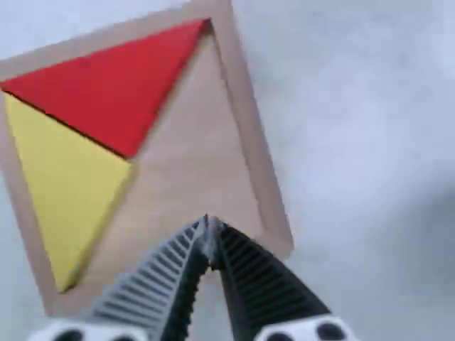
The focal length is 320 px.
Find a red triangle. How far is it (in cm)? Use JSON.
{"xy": [108, 92], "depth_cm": 15.1}
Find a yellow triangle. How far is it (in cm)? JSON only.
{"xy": [75, 177], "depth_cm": 15.4}
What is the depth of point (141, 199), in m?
0.155
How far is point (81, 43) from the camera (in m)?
0.151
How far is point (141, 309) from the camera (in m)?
0.083
